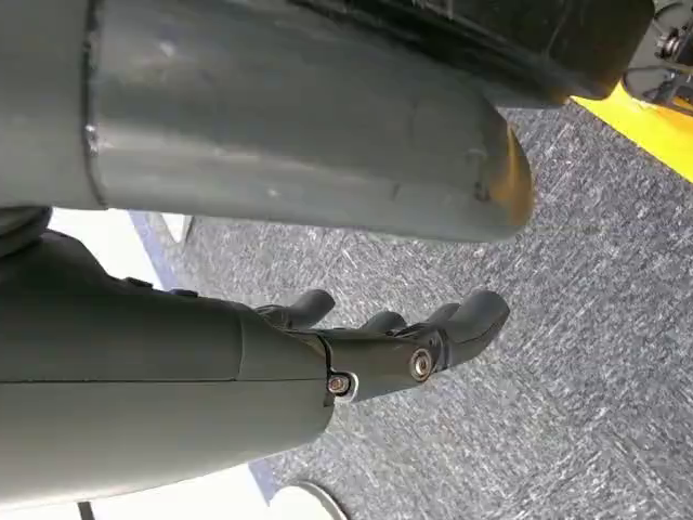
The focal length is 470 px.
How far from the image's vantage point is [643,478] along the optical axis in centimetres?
47.9

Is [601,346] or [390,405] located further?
[390,405]

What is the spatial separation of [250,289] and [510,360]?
620mm

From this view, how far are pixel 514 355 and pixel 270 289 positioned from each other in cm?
55.0

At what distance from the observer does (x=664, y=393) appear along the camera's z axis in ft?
1.514

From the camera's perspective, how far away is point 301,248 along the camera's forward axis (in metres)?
0.900

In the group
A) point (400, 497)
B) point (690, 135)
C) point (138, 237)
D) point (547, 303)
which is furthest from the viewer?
point (138, 237)

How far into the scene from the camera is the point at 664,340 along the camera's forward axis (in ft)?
1.506

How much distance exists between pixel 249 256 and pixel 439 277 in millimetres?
507

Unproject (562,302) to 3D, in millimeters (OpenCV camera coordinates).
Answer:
(255, 51, 536)

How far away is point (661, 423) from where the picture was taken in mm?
465

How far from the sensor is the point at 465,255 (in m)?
0.634

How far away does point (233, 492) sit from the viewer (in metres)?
1.028

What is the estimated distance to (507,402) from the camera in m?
0.596

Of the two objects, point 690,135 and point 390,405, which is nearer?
point 690,135

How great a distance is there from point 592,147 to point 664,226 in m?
0.114

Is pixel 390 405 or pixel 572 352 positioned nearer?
pixel 572 352

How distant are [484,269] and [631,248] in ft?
0.598

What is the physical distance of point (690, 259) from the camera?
43.8cm

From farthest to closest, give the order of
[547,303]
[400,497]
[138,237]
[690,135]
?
1. [138,237]
2. [400,497]
3. [547,303]
4. [690,135]

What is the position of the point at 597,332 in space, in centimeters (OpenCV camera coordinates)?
(28.3, 8.1, 50.8)

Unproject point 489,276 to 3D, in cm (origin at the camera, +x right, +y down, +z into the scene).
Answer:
(19.0, 2.2, 60.7)

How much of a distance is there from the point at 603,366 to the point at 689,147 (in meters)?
0.245
